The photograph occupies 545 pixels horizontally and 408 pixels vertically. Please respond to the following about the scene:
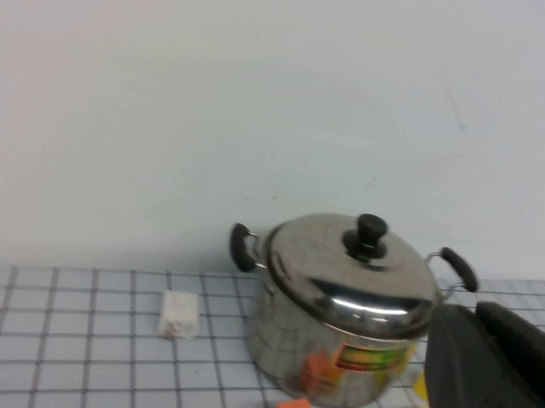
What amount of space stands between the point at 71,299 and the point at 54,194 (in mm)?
132

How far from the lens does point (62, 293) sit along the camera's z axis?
634mm

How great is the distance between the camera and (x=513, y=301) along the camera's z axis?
88.7cm

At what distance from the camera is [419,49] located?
645mm

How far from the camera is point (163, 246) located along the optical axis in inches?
28.51

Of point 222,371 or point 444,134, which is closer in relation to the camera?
point 222,371

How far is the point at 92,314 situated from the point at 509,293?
0.692 meters

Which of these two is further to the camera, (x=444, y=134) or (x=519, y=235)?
(x=519, y=235)

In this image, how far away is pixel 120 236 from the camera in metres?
0.700

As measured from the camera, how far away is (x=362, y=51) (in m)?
0.629

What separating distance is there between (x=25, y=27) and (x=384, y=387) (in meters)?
0.543

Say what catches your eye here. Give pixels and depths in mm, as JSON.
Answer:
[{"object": "pot", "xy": [328, 358], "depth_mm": 530}]

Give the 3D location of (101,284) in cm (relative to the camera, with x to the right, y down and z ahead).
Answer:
(-21.6, 9.5, 66.7)

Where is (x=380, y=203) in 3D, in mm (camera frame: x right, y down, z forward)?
(165, -11, 764)

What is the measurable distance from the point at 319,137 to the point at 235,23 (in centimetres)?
18.7

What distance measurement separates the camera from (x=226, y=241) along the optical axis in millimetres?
748

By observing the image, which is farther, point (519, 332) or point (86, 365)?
point (86, 365)

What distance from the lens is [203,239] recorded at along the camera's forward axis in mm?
734
